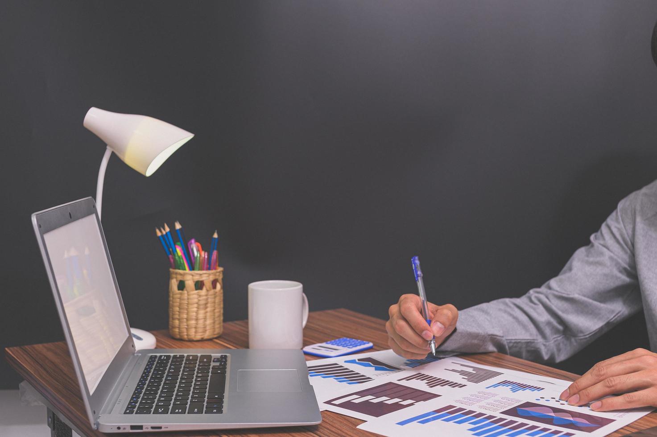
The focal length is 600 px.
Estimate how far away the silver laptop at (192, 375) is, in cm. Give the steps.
Edges: (33, 213), (319, 422)
Actual span parallel to the image plane ≈ 44.4 cm
Span in pixels = √((319 − 33)² + (422 − 213)²) = 354 px
Distance = focal length × actual span / span in pixels = 600 × 44.4 / 354 = 75.3 cm
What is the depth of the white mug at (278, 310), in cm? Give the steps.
Edges: (278, 279), (278, 349)
Actual span parallel to the image plane ≈ 11.8 cm
Span in pixels = 349 − 279 = 70 px
Distance = focal length × actual span / span in pixels = 600 × 11.8 / 70 = 101.1 cm
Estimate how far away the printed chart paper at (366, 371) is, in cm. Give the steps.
Edges: (321, 410), (437, 359)
Actual span parallel to the image plane ≈ 19.5 cm
Span in pixels = √((437 − 321)² + (410 − 359)²) = 127 px
Distance = focal length × actual span / span in pixels = 600 × 19.5 / 127 = 92.1 cm
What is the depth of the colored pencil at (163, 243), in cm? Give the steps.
Edges: (157, 228), (171, 255)
Actual span parallel to the image plane ≈ 5.8 cm
Span in pixels = √((171 − 157)² + (255 − 228)²) = 30 px
Distance = focal length × actual span / span in pixels = 600 × 5.8 / 30 = 116.0 cm
